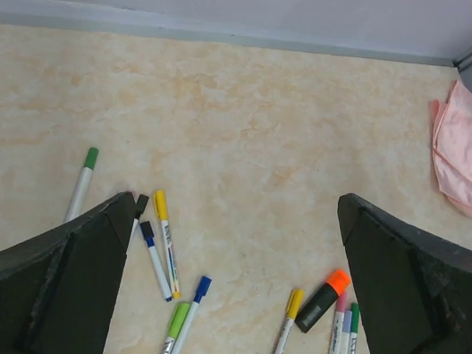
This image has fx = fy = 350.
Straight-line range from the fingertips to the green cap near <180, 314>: 33.4cm.
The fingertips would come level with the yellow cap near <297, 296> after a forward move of 8.5cm.
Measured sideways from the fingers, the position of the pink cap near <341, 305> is 15.2cm right.
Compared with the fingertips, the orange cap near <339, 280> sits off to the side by 15.0cm right.
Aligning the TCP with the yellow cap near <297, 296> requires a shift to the right.
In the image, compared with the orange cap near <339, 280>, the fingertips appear higher.
